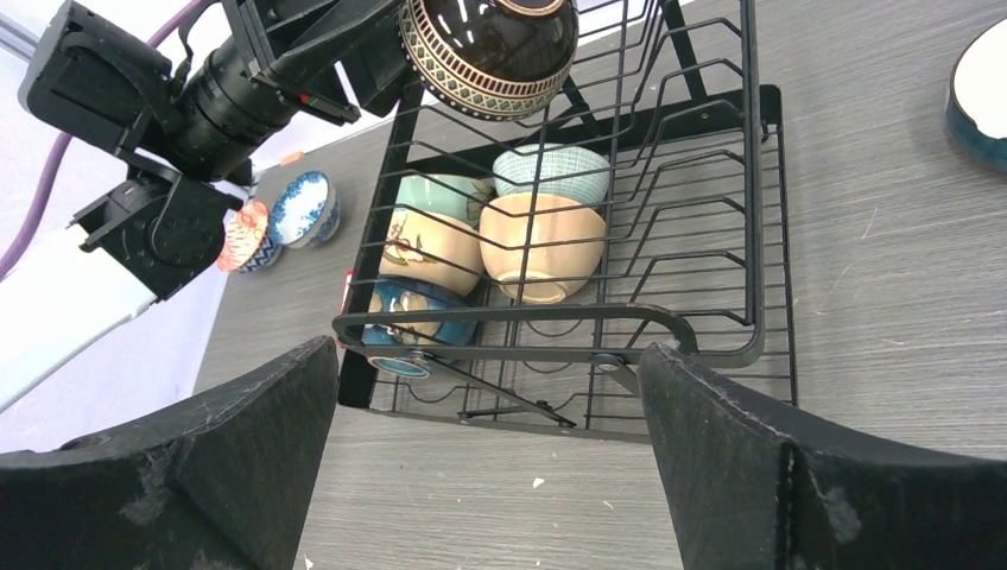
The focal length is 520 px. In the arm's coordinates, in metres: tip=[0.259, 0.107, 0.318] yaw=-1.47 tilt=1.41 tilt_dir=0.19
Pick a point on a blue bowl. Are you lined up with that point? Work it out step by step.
Blue bowl: at (404, 293)
Where the gripper would land if lowered straight down: (704, 488)
Offset right in the image ~ -0.190 m
Offset up in the image ~ 0.157 m
Image right, in the arm's axes = (cos(yaw), sin(yaw)) = (cos(-1.47), sin(-1.47)) = (0.101, -0.995)
Image up, in the arm's axes = (-sin(yaw), cos(yaw)) = (0.995, 0.101)
Move = offset right * image right + offset up * image up = -0.190 * (0.101, -0.995) + 0.157 * (0.995, 0.101) = (0.137, 0.205) m
Goal = tip + move = (0.259, 0.107) + (0.137, 0.205) = (0.396, 0.312) m
Length of the move = sqrt(0.137**2 + 0.205**2) = 0.247 m
Lined up (within 0.02 m)? 0.247 >= 0.02, so no
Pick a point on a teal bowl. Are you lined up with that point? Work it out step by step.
Teal bowl: at (428, 192)
Where the gripper would land if lowered straight down: (704, 488)
Offset right in the image ~ -0.174 m
Offset up in the image ~ 0.263 m
Image right, in the arm's axes = (cos(yaw), sin(yaw)) = (cos(-1.47), sin(-1.47)) = (0.101, -0.995)
Image up, in the arm's axes = (-sin(yaw), cos(yaw)) = (0.995, 0.101)
Move = offset right * image right + offset up * image up = -0.174 * (0.101, -0.995) + 0.263 * (0.995, 0.101) = (0.244, 0.200) m
Goal = tip + move = (0.259, 0.107) + (0.244, 0.200) = (0.503, 0.307) m
Length of the move = sqrt(0.244**2 + 0.200**2) = 0.315 m
Lined up (within 0.02 m)? 0.315 >= 0.02, so no
